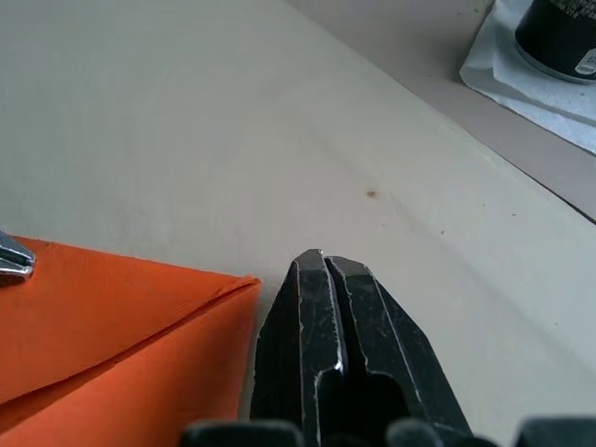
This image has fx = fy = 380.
From the camera, how far is pixel column 229, row 356? Use centimetres. 9.7
From the camera, how far is pixel column 584, row 30? Use centimetres. 17.1
From the camera, how far is pixel column 304, row 295? Use centimetres. 6.8
From the camera, how far is pixel column 404, row 122? Use centimetres. 16.1
